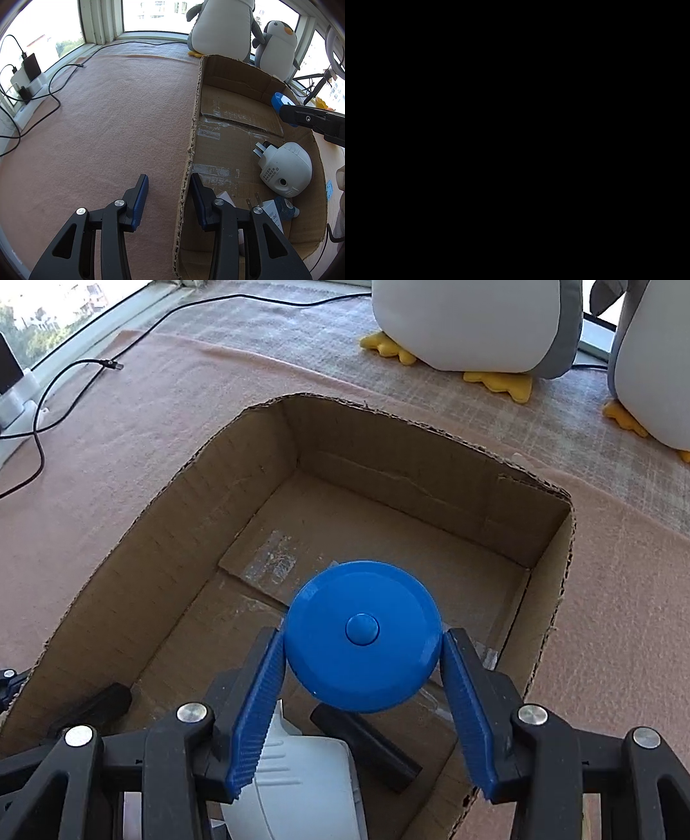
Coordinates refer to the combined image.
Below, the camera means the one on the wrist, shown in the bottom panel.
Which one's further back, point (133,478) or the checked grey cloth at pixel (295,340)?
checked grey cloth at pixel (295,340)
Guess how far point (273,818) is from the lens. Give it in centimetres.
10.5
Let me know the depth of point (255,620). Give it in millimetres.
200
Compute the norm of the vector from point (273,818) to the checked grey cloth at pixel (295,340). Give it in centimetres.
37.2
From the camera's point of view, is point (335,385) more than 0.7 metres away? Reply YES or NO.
NO
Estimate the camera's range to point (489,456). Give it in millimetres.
158
